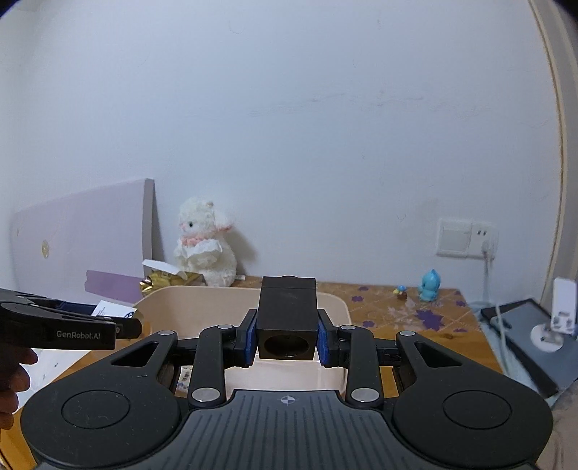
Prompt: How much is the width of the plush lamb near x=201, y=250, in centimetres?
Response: 12.9 cm

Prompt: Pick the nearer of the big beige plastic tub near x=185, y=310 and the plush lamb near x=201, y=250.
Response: the big beige plastic tub

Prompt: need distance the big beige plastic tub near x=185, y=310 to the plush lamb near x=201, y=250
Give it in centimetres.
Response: 21.4 cm

